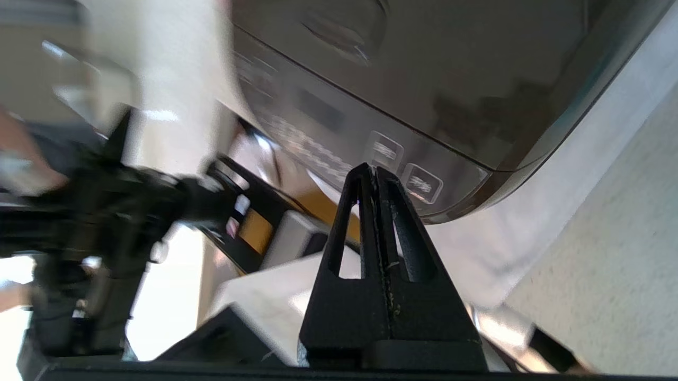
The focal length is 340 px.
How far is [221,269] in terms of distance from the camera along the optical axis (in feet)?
3.02

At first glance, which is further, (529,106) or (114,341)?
(114,341)

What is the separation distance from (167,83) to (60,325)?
54.7 cm

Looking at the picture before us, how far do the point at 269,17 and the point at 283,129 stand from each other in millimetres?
74

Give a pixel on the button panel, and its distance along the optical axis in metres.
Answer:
(371, 154), 0.204 metres

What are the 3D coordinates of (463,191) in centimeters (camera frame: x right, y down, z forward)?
(6.5, 0.0, 18.2)

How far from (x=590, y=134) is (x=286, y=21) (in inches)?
10.83

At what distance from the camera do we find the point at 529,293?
1.244 ft

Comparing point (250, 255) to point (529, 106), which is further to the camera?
point (250, 255)

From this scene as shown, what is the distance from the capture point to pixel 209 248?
2.872ft

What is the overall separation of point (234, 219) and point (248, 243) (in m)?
0.05

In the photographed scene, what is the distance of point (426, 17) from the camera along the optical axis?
161 millimetres

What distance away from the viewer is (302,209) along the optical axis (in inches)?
22.39

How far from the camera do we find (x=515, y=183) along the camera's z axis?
17.6cm

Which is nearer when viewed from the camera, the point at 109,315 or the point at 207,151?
the point at 109,315

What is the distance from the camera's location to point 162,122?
2.800 ft

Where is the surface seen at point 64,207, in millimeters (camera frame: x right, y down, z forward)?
(-347, 21, 428)

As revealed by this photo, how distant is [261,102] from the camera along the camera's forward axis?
0.26 meters
